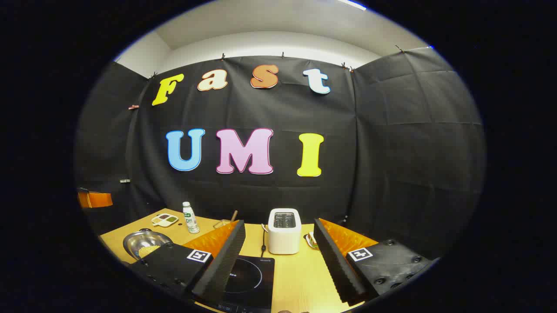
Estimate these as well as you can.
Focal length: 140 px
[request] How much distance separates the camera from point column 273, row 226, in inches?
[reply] It's about 18.7 in away.
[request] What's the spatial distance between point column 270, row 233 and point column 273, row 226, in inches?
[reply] The distance is about 1.3 in.
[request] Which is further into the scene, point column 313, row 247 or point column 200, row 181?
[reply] Point column 200, row 181 is deeper.
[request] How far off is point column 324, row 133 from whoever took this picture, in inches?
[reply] Maybe 35.7 in.
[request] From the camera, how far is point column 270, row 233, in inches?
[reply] Looks like 18.0 in.
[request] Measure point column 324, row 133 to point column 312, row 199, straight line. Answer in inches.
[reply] Looks like 20.6 in.
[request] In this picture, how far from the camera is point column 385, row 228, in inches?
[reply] It's 23.1 in away.
